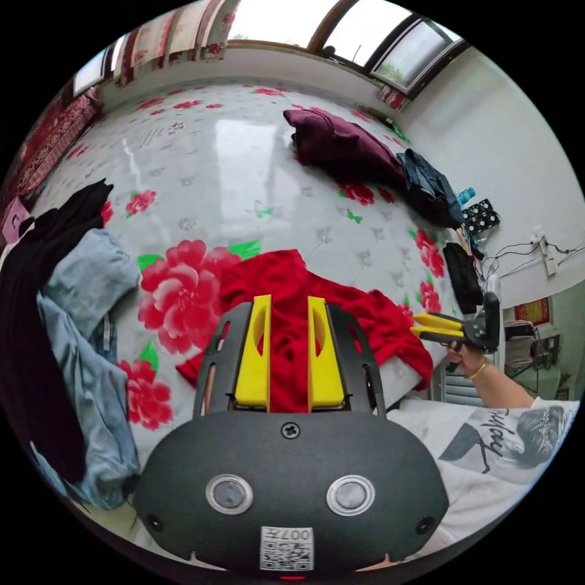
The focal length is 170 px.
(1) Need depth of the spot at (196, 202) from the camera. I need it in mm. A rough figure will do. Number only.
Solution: 310
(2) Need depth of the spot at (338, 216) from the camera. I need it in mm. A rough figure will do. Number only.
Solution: 412
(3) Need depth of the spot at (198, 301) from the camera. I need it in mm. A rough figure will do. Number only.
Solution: 267
